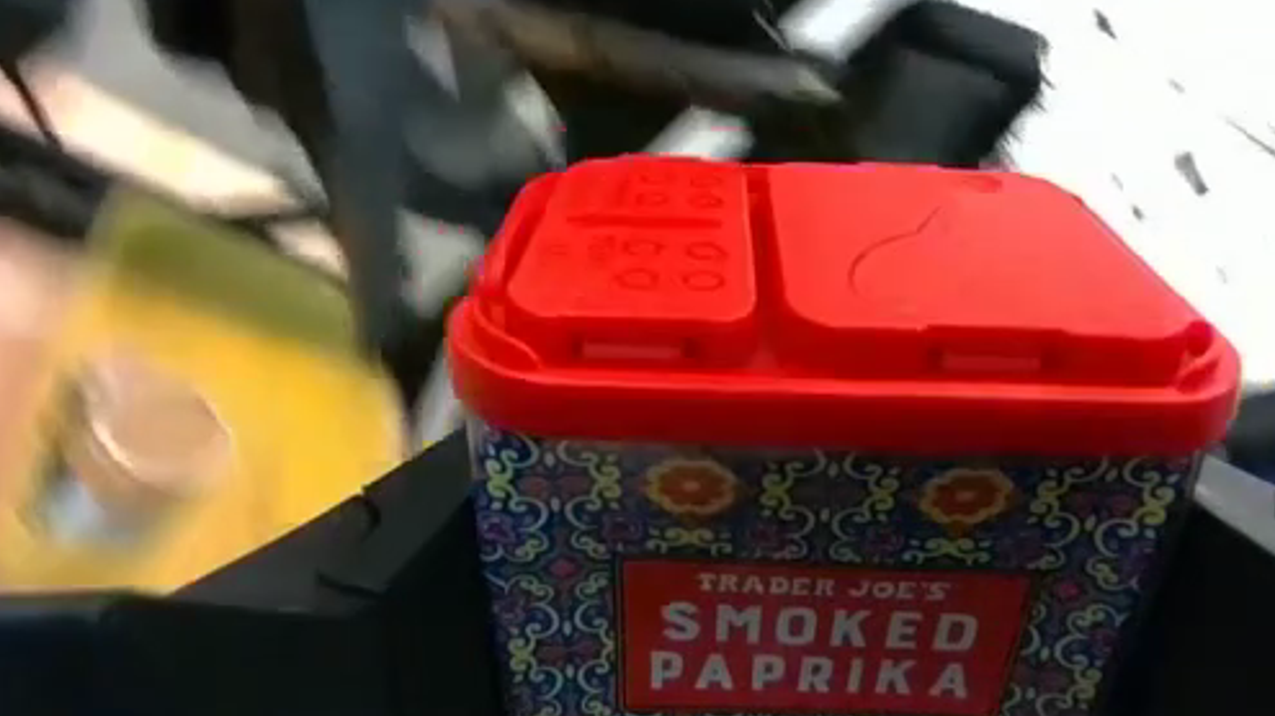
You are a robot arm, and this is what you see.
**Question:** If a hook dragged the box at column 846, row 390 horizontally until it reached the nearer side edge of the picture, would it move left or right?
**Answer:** Right.

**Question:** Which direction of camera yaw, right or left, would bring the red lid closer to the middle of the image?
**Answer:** Right.

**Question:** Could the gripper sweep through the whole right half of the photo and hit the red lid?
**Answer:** Yes.

